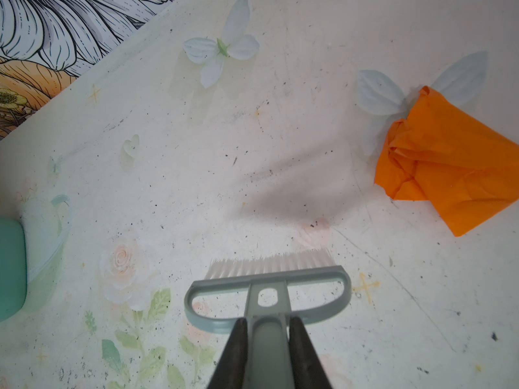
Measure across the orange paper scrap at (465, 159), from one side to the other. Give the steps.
Physical span: about 7.6 cm
Edge pixels: (435, 207), (487, 126)
Span in pixels = sqrt((487 - 435)^2 + (207 - 126)^2) = 96 px
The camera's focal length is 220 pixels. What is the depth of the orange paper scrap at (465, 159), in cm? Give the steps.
Distance = focal length * physical span / span in pixels = 220 * 7.6 / 96 = 17.4 cm
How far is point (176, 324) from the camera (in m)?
0.277
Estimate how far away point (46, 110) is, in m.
0.420
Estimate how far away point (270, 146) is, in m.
0.250
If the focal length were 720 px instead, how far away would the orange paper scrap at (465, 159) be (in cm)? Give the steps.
Distance = focal length * physical span / span in pixels = 720 * 7.6 / 96 = 57.0 cm
